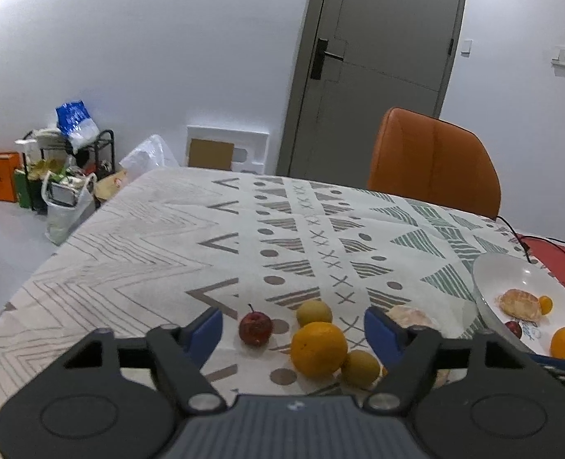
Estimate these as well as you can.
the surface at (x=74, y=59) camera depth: 131 cm
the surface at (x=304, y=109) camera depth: 157 cm
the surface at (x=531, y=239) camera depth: 53 cm
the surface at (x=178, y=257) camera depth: 28 cm
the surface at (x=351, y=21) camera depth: 133 cm
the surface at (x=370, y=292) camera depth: 28 cm
